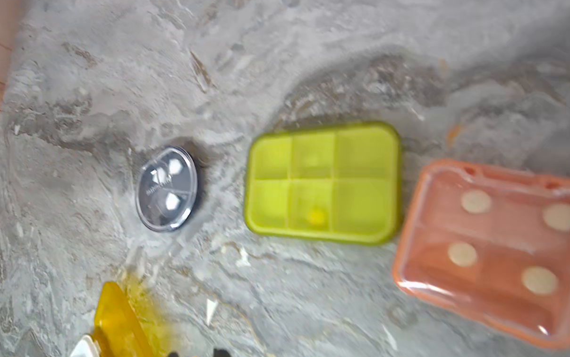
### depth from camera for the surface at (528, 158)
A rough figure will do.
20 cm

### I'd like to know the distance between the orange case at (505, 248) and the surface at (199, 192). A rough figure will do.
20 cm

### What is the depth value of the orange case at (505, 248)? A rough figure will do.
18 cm

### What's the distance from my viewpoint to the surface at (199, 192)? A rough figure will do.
28 cm

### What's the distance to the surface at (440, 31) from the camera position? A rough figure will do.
23 cm

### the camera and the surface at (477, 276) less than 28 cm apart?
Yes

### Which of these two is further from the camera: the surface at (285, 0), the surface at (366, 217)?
The surface at (285, 0)

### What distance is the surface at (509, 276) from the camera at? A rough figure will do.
18 cm

